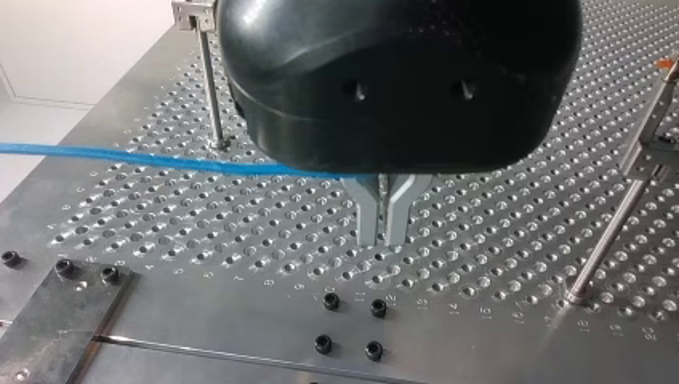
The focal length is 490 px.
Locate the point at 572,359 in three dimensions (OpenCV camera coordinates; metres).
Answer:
(0.134, 0.092, 0.287)

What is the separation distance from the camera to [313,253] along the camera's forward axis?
0.339 metres

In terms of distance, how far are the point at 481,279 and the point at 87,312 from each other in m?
0.249

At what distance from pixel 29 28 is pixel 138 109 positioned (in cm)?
140.3

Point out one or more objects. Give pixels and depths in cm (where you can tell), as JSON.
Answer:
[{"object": "table", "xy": [481, 240], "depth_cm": 35.8}, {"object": "blue cable", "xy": [160, 162]}]

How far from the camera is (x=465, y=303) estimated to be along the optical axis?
0.313 meters

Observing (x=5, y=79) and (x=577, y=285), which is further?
(x=5, y=79)

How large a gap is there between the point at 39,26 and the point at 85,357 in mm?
1617

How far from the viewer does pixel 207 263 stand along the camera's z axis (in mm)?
328

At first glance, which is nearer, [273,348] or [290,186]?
[273,348]

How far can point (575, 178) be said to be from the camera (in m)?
0.414

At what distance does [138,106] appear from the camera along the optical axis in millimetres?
468

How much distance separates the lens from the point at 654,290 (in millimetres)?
328

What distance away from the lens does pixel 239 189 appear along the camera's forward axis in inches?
15.16

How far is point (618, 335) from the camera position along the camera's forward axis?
11.85 inches

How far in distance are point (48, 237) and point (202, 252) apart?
108mm

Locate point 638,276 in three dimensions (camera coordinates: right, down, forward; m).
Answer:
(0.203, 0.050, 0.337)

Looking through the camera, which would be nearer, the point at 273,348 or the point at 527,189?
the point at 273,348
